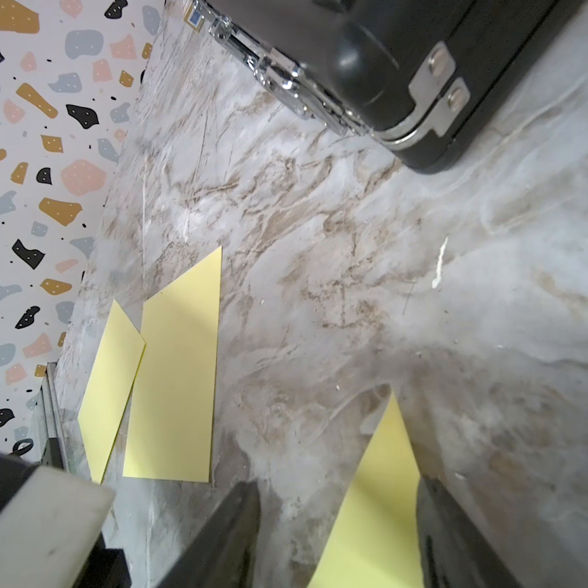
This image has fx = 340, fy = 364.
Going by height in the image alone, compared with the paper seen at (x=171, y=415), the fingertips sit lower.
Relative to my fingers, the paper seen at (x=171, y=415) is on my left.
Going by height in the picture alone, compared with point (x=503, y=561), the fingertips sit higher.
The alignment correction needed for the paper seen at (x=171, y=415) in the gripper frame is 0.12 m to the left and 0.09 m down.
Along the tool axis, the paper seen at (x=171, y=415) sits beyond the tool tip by 0.12 m.
